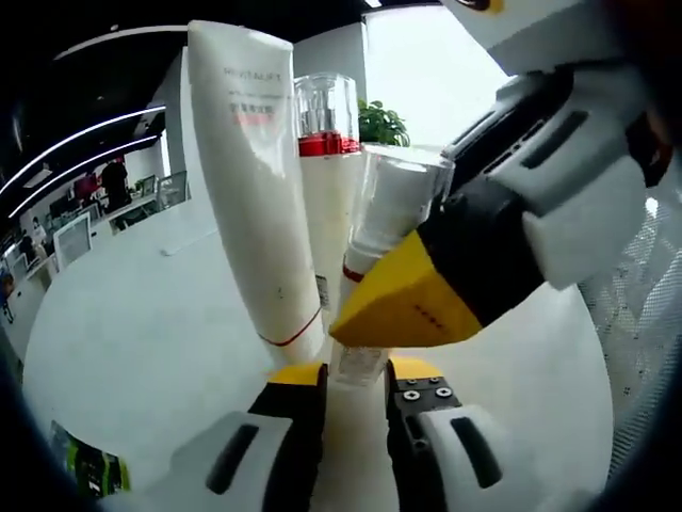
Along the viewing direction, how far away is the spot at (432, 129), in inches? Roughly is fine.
Its depth is about 77 in.

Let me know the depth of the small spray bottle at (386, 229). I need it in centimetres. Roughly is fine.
Approximately 6 cm.

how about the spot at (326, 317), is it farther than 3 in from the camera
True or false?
true

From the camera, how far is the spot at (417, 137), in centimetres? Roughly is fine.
I'd say 208 cm.

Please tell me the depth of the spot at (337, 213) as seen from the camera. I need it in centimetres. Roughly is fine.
Maybe 12 cm.

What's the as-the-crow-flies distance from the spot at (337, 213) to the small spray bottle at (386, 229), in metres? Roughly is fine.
roughly 0.06 m

